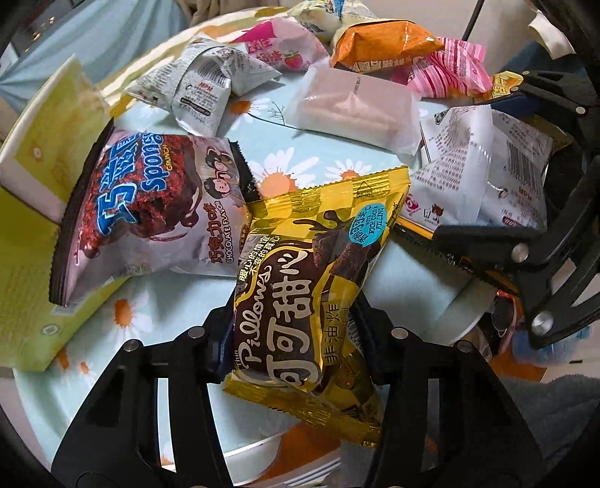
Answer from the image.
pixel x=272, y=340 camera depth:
71 mm
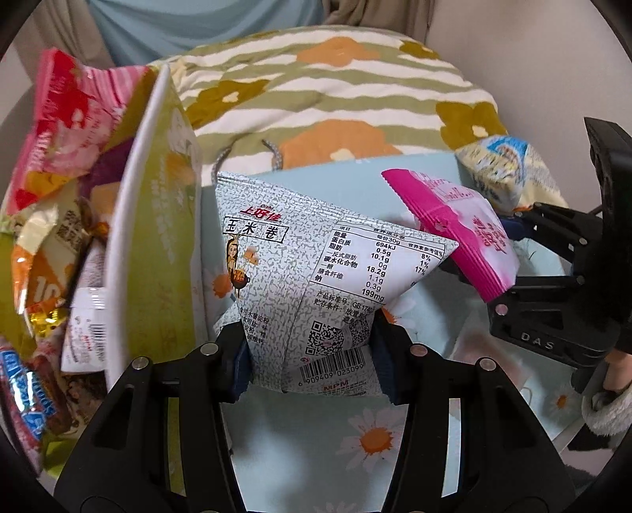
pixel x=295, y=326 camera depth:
87 mm
